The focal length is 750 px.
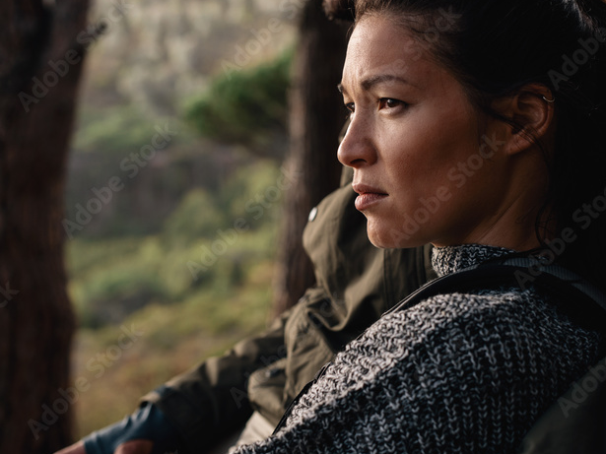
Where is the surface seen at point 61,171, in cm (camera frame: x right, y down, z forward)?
(-119, -27, 373)

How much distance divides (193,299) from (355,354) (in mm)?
11711

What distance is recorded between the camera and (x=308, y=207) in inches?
182

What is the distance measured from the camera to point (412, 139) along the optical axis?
127 cm

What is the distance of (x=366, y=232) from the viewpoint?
181 cm

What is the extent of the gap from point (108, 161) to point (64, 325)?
15.2 meters

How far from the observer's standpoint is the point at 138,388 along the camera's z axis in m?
8.32

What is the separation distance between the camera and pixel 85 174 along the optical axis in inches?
715

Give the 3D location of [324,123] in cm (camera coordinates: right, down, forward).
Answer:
(14, -64, 462)

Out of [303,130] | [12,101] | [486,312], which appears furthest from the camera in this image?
[303,130]

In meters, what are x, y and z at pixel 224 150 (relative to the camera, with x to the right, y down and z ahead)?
(-1.92, -1.88, 18.27)

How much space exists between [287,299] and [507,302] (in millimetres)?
3686

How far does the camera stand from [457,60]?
1.25 meters

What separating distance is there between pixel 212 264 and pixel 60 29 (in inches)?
393

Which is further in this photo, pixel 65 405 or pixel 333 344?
pixel 65 405

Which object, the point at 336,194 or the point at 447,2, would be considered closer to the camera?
the point at 447,2

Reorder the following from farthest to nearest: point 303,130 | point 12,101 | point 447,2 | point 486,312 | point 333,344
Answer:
1. point 303,130
2. point 12,101
3. point 333,344
4. point 447,2
5. point 486,312

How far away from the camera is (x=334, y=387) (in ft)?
3.68

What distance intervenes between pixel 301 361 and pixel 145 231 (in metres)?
15.5

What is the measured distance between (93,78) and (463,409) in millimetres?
23949

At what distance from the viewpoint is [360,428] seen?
1068 millimetres

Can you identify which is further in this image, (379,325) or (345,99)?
(345,99)

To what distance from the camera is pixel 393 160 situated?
4.23 ft
